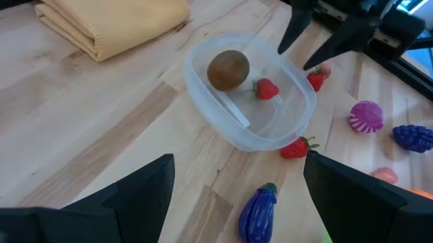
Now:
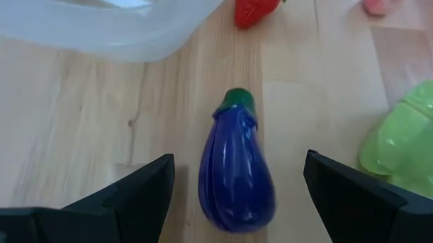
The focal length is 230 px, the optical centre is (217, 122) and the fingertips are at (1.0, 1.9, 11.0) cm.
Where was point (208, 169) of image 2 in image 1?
[248, 214]
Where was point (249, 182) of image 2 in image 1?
[263, 231]
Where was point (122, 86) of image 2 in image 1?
[220, 152]
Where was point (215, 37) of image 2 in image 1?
[268, 155]
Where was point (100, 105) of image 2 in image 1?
[208, 155]
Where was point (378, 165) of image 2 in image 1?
out of view
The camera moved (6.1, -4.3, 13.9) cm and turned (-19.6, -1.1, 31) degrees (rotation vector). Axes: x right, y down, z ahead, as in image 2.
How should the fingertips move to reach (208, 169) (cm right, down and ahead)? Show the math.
Same point in image 1: (248, 214)
Lens distortion: small
Without the rotation = (248, 214) rotated by (19.6, 1.1, -31) degrees = (271, 107)
Disparity in x = 271 - 208 = 63 px
Pixels from centre = 271 - 217 = 54 px
Depth = (focal length * move right - pixels from centre * move ahead) / disparity = (230 * 6.1 - 54 * 13.9) / 63 = (1403 - 750.6) / 63 = 652.4 / 63 = 10.4 cm
Right of the camera = (x - centre x) * depth / focal length = (208 - 217) * 10.4 / 230 = -0.4 cm
Down from the camera = (y - centre y) * depth / focal length = (169 - 122) * 10.4 / 230 = 2.1 cm
From the fingertips = (right, down, depth) - fingertips = (-0.4, 2.1, 10.4) - (1.0, 1.9, 11.0) = (-1.4, 0.2, -0.6) cm
Between the fingers? yes
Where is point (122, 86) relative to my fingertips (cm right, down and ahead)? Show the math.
Same point in image 1: (220, 152)
Lens distortion: small
Without the rotation = (220, 152) rotated by (19.6, 1.1, -31) degrees = (218, 69)
Disparity in x = 218 - 122 = 96 px
Pixels from centre = 218 - 217 = 1 px
Depth = (focal length * move right - pixels from centre * move ahead) / disparity = (230 * 6.1 - 1 * 13.9) / 96 = (1403 - 13.9) / 96 = 1389.1 / 96 = 14.5 cm
Right of the camera = (x - centre x) * depth / focal length = (122 - 217) * 14.5 / 230 = -6.0 cm
Down from the camera = (y - centre y) * depth / focal length = (86 - 122) * 14.5 / 230 = -2.3 cm
From the fingertips = (right, down, depth) - fingertips = (-6.0, -2.3, 14.5) - (1.0, 1.9, 11.0) = (-7.0, -4.2, 3.5) cm
Between the fingers? no
